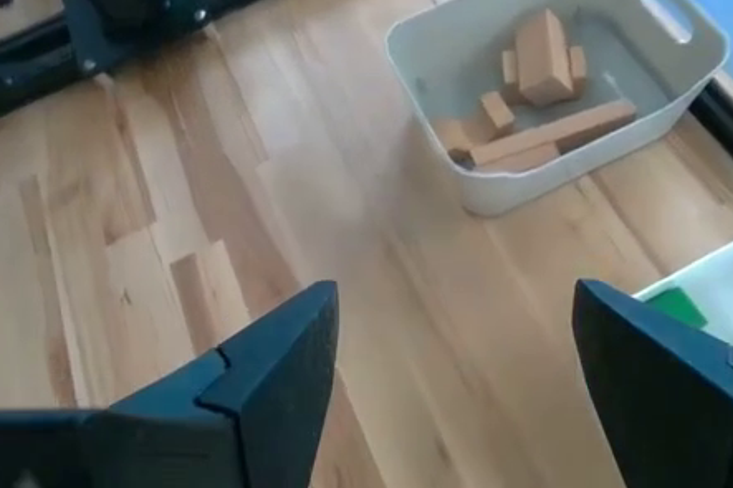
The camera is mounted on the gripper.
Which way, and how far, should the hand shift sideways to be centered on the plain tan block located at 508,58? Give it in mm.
right by 64 millimeters
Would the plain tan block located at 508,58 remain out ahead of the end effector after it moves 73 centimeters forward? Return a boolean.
false
